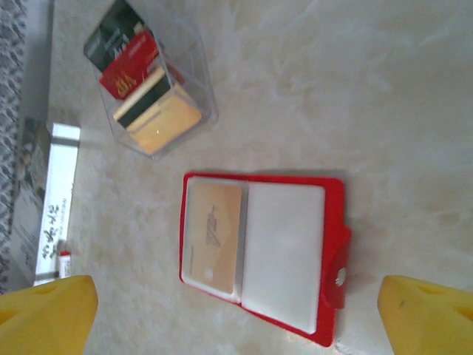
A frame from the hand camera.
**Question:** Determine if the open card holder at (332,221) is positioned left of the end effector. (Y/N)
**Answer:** N

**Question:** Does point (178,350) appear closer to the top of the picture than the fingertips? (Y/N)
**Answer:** N

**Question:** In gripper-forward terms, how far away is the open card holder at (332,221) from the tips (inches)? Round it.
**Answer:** About 3 in

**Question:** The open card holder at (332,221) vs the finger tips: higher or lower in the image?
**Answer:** Higher

